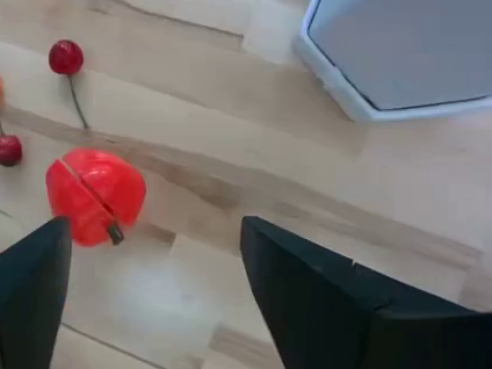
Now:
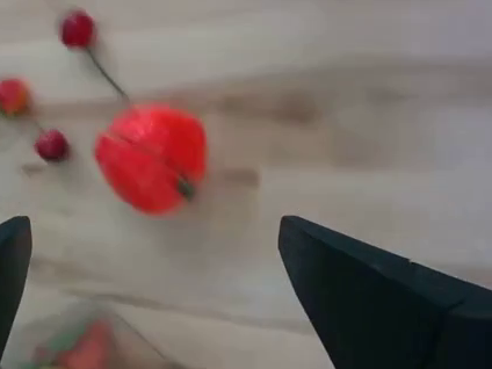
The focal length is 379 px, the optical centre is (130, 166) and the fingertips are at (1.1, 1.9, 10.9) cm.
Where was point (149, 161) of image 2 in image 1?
[92, 200]
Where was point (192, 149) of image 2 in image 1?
[131, 202]
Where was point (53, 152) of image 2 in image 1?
[8, 158]
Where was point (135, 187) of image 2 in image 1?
[73, 218]
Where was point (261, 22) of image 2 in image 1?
[220, 117]
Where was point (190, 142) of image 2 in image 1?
[132, 196]
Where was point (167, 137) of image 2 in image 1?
[114, 185]
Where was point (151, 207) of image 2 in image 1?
[81, 238]
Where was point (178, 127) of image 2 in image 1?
[126, 179]
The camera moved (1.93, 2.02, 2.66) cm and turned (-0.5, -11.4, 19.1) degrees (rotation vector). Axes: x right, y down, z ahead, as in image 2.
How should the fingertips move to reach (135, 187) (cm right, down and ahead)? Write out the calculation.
In image 1: (73, 218)
Lens distortion: small
Without the rotation = (73, 218) rotated by (0.5, 11.4, -19.1) degrees = (167, 218)
Parallax in x = 167 - 135 = 32 px
Pixels from centre = 167 - 130 = 37 px
Depth = (focal length * move right - pixels from centre * move ahead) / parallax = (379 * 1.93 - 37 * 2.66) / 32 = (731.47 - 98.42) / 32 = 633.05 / 32 = 19.8 cm
Right of the camera = (x - centre x) * depth / focal length = (135 - 130) * 19.8 / 379 = 0.3 cm
Down from the camera = (y - centre y) * depth / focal length = (187 - 166) * 19.8 / 379 = 1.1 cm
Offset = (right, down, depth) - fingertips = (0.3, 1.1, 19.8) - (1.1, 1.9, 10.9) = (-0.8, -0.8, 8.9) cm
Would the fingertips close on that exact spot? no
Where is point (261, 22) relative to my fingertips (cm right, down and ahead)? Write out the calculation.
In image 1: (220, 117)
Lens distortion: small
Without the rotation = (220, 117) rotated by (0.5, 11.4, -19.1) degrees = (280, 69)
Parallax in y = 69 - 22 = 47 px
Pixels from centre = 69 - 166 = -97 px
Depth = (focal length * move down - pixels from centre * move ahead) / parallax = (379 * 2.02 - (-97) * 2.66) / 47 = (765.58 - (-258.02)) / 47 = 1023.6 / 47 = 21.8 cm
Right of the camera = (x - centre x) * depth / focal length = (261 - 130) * 21.8 / 379 = 7.5 cm
Down from the camera = (y - centre y) * depth / focal length = (22 - 166) * 21.8 / 379 = -8.3 cm
Offset = (right, down, depth) - fingertips = (7.5, -8.3, 21.8) - (1.1, 1.9, 10.9) = (6.4, -10.2, 10.9) cm
Would the fingertips close on that exact spot? no
